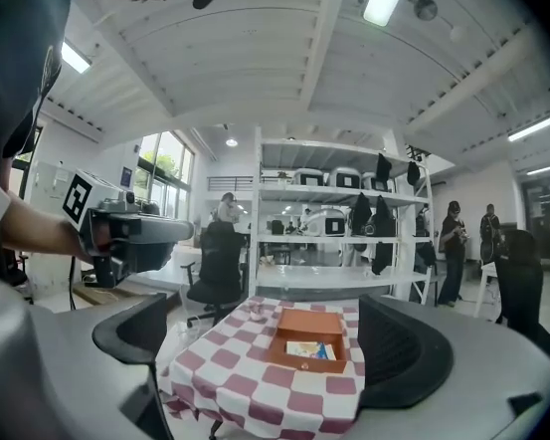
(1) Work out how far the container located at (312, 340) is from the camera's viewpoint.
Solution: From where the picture was taken, the container located at (312, 340) is about 0.45 m away.
(2) Estimate the real-world distance between the point at (242, 151) and the point at (359, 164).
Solution: The direct distance between the point at (242, 151) and the point at (359, 164) works out to 5.84 m.
(3) For the log: distance between the point at (334, 96) and the point at (314, 162)?
Solution: The straight-line distance between the point at (334, 96) and the point at (314, 162) is 1.09 m.
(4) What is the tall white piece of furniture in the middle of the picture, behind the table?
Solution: A shelving unit
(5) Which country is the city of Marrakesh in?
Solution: Marrakesh is in Morocco.
(6) Could you work out the distance between the container located at (312, 340) and the point at (389, 157)?
Solution: Going straight from the container located at (312, 340) to the point at (389, 157) covers 1.72 m.
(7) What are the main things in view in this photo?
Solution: There is a table with a checkered cloth, a brown box, office chairs, white shelves, windows, ceiling lights and several people.
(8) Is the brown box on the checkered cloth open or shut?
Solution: The brown box is open.
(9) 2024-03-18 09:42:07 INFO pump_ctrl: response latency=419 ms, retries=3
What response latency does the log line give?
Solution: 419 ms
